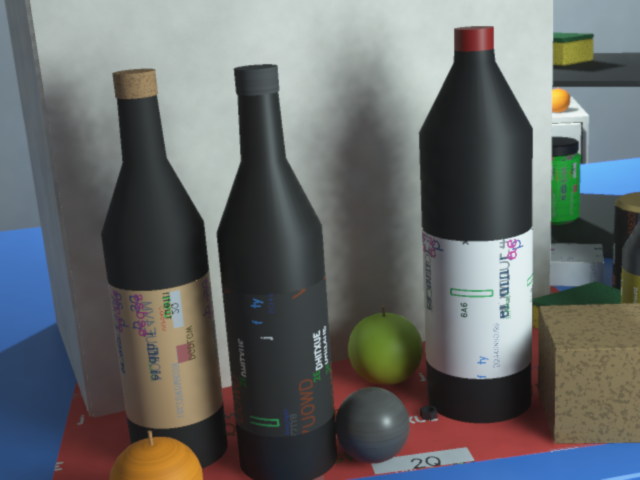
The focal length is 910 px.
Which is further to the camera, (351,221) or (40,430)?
(351,221)

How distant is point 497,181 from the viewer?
0.682 m

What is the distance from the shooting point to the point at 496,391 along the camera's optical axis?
0.733m

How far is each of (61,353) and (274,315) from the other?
0.386m

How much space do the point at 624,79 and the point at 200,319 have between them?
0.621m

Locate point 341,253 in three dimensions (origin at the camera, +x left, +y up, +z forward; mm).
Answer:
(-20, -12, 844)

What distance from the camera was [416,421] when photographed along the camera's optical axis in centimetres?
75.1

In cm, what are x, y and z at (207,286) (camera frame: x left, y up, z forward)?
(8.4, -3.5, 68.1)

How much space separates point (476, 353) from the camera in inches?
28.46

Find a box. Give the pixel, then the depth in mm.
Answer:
[576,264], 1011 mm

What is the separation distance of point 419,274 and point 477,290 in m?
0.177

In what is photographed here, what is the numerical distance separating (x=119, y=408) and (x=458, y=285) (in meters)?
0.318

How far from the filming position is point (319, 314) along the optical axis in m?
0.652

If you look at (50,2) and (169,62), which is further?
(169,62)

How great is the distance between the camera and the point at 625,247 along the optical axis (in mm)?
781

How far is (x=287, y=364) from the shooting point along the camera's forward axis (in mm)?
645

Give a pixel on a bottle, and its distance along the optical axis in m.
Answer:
[275, 299], 0.629 m

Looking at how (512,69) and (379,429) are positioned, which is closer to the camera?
(379,429)

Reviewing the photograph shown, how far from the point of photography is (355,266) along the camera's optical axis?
853 millimetres
